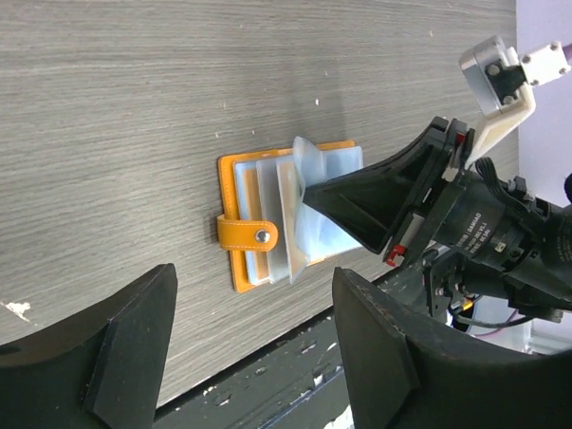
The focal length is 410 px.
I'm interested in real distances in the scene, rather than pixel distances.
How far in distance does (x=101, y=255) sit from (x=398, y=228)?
20.1cm

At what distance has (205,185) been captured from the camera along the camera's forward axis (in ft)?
0.951

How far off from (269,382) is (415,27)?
1.346 ft

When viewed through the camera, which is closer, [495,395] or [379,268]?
[495,395]

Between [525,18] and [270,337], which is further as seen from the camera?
[525,18]

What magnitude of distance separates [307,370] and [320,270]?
0.304ft

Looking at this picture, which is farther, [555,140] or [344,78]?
[555,140]

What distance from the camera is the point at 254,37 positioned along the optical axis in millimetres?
315

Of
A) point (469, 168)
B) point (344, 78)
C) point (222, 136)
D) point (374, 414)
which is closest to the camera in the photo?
point (374, 414)

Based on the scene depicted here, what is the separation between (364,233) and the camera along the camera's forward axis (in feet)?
1.073

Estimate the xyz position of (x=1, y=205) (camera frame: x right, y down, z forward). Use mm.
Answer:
(-148, -5, 203)

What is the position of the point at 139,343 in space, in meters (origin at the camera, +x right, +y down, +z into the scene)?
(-0.037, 0.032, 0.099)

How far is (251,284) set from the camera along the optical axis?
12.53 inches

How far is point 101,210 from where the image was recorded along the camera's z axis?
23.9 centimetres

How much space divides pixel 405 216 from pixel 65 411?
0.257 meters

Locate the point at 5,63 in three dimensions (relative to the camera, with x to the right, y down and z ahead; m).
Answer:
(-0.145, -0.078, 0.201)

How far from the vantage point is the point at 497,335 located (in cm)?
69.6

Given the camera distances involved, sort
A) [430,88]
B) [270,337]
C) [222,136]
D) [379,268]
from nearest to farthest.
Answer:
1. [222,136]
2. [270,337]
3. [379,268]
4. [430,88]

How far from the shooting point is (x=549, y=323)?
0.815 metres

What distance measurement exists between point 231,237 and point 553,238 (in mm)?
200

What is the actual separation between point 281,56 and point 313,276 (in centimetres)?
19.2

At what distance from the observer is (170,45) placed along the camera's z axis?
0.265 meters

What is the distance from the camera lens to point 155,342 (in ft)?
0.376
